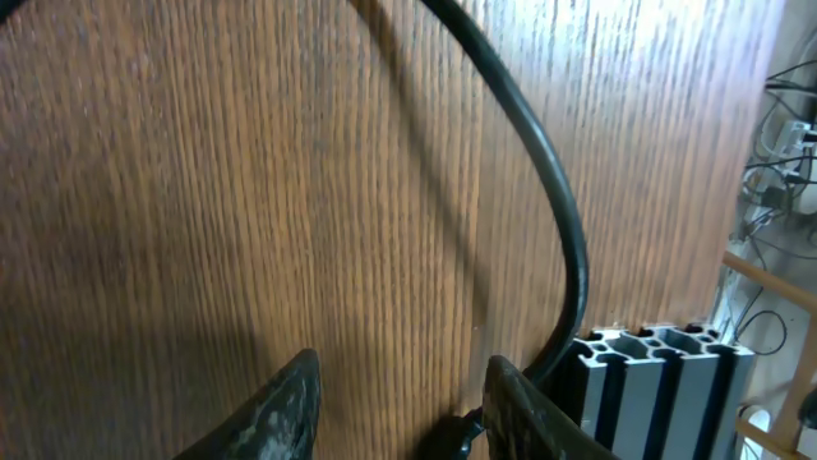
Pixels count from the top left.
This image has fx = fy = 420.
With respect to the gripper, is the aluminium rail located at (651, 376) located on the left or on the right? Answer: right
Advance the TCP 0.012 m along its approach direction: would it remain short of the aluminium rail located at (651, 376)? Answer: yep
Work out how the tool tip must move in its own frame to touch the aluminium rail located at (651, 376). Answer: right by 0.079 m, down by 0.027 m and forward by 0.029 m
